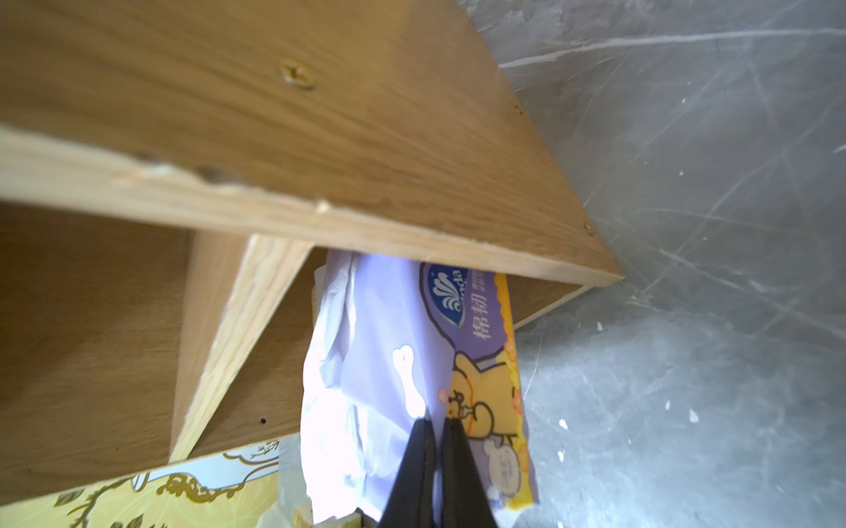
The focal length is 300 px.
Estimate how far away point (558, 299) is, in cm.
16.9
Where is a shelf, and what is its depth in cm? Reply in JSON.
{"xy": [321, 137], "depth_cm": 6.2}
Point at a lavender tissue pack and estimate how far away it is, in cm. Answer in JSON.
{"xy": [402, 346], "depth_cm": 10.1}
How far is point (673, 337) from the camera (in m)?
0.146
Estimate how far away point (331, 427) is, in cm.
11.6
